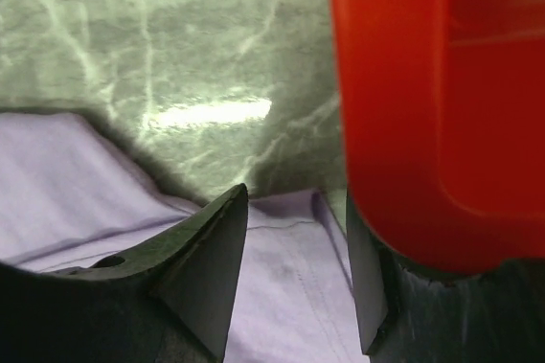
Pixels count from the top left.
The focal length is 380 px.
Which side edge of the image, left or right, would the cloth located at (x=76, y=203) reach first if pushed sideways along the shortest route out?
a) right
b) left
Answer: b)
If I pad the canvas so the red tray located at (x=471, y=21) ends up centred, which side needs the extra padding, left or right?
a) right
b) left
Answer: a)
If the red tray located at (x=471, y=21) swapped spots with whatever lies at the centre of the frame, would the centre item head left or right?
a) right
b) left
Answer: a)
